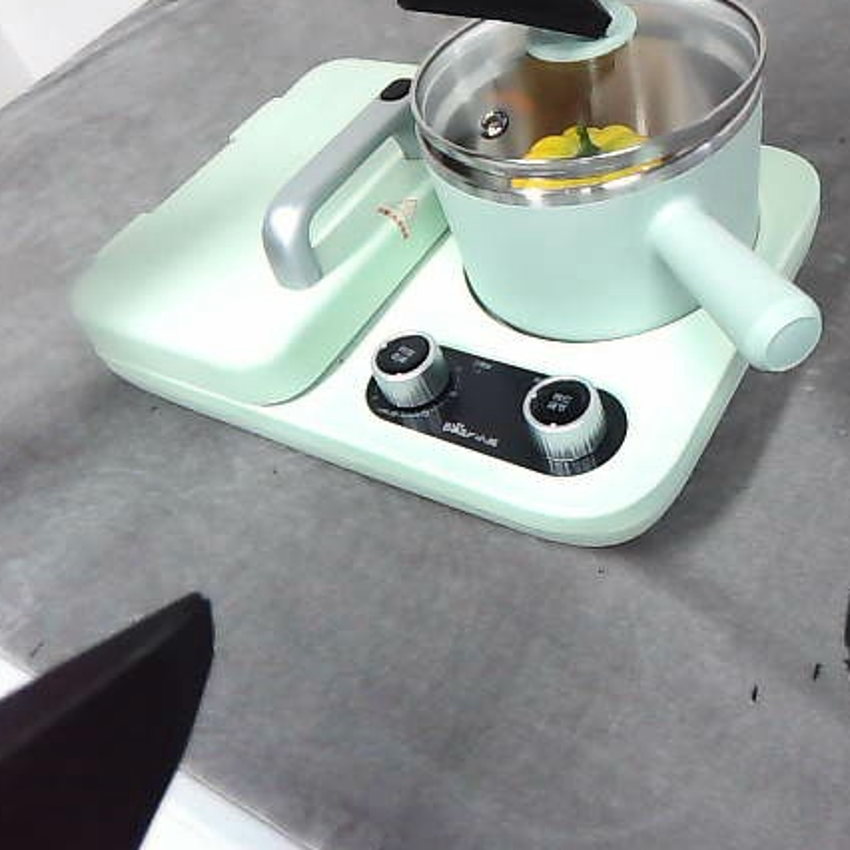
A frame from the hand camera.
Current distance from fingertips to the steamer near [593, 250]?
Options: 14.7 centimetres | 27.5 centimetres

27.5 centimetres

